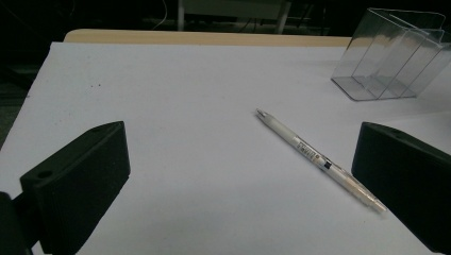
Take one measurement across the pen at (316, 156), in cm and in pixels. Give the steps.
Actual span ≈ 14.9 cm
Edges: (257, 109), (384, 210)
Span in pixels = √((384 − 257)² + (210 − 109)²) = 162 px
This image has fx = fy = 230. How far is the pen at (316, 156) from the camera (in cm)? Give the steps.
Distance from the camera = focal length × actual span / span in pixels = 230 × 14.9 / 162 = 21.2 cm
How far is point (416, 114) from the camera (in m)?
0.315
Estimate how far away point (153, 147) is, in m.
0.210
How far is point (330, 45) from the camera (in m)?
0.500
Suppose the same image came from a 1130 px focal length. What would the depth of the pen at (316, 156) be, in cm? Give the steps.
Distance from the camera = focal length × actual span / span in pixels = 1130 × 14.9 / 162 = 103.9 cm
